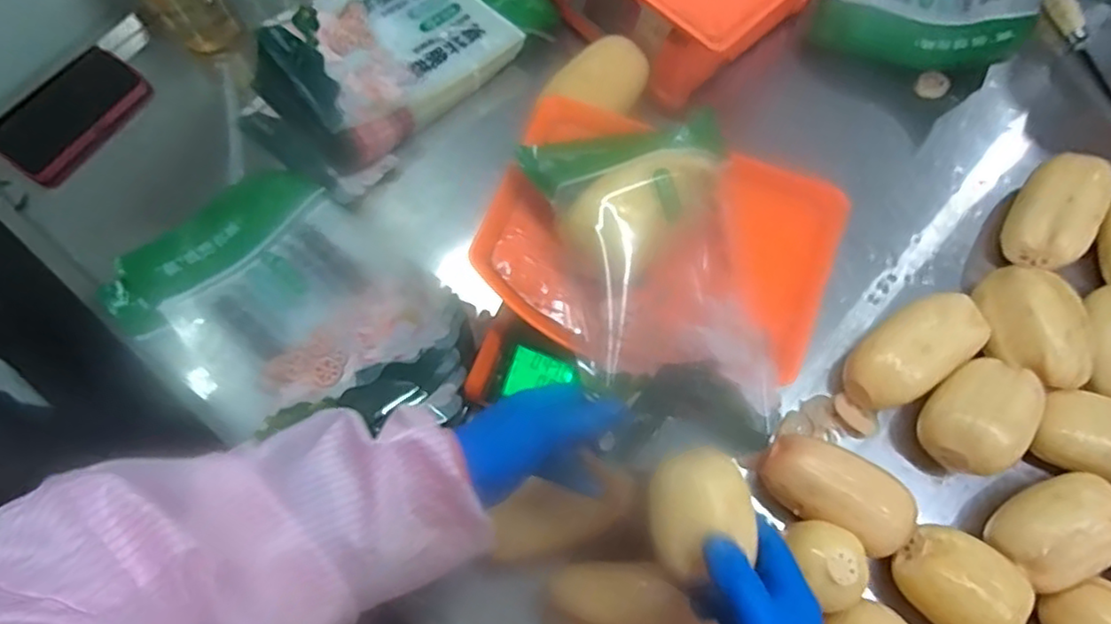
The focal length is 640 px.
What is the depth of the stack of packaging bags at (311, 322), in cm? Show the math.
Opposite edges: (101, 306), (469, 306)
True size ≈ 36.8 cm
Size in the image = 469 - 101 = 368 px
Distance from the camera = focal length · true size / size in the image = 640 · 36.8 / 368 = 64.0 cm
